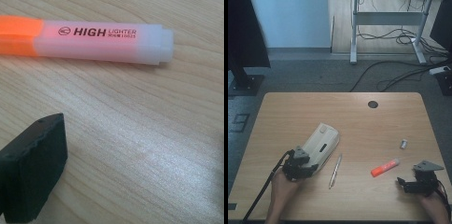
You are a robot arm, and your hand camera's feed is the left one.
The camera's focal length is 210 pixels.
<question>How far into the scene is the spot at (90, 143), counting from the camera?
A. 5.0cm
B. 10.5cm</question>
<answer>B.</answer>
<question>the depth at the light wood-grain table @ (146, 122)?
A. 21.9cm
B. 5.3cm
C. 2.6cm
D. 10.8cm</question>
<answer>D.</answer>
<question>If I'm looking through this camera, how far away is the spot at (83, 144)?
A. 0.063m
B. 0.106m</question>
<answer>B.</answer>
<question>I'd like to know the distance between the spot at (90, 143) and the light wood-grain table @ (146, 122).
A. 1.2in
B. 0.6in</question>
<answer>A.</answer>
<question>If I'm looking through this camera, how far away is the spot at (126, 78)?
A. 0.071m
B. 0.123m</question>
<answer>B.</answer>
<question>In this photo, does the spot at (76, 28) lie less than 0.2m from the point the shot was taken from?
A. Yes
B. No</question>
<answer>A.</answer>
